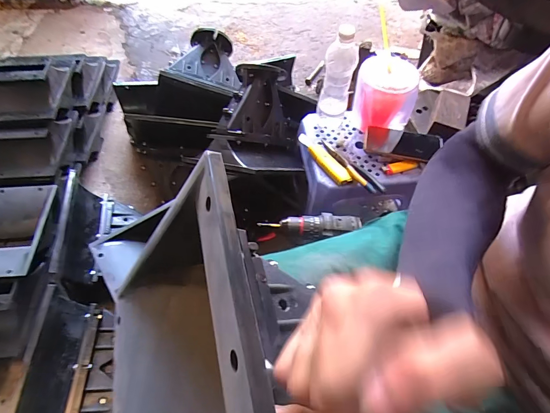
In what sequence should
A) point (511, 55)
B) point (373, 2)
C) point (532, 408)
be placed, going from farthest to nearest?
point (373, 2) > point (511, 55) > point (532, 408)

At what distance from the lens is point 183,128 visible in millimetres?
793

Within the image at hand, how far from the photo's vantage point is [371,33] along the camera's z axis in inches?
59.63

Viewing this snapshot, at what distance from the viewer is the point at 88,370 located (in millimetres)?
580

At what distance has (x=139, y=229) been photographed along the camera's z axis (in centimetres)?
64.8

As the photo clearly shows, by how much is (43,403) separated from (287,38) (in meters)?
1.462

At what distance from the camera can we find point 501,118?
0.878 ft

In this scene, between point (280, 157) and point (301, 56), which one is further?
point (301, 56)

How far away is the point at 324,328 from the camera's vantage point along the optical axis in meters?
0.155

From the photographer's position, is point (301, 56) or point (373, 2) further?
point (373, 2)

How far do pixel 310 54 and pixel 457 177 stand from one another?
122.5cm

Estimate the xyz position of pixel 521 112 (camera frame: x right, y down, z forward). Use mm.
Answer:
(192, -73, 254)

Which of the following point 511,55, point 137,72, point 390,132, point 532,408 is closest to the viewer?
point 532,408

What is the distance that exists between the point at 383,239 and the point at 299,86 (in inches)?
37.26

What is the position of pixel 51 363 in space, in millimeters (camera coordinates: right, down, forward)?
(-381, 267, 557)

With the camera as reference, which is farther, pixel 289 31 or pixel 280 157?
pixel 289 31

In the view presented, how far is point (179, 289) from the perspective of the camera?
28.2 centimetres

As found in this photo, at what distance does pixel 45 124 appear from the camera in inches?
31.03

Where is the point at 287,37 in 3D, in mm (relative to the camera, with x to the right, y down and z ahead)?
(55, -748, 1444)

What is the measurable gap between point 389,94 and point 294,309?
1.696ft

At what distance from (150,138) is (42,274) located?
14.72 inches

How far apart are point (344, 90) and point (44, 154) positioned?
723mm

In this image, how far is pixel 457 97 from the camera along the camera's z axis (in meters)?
0.913
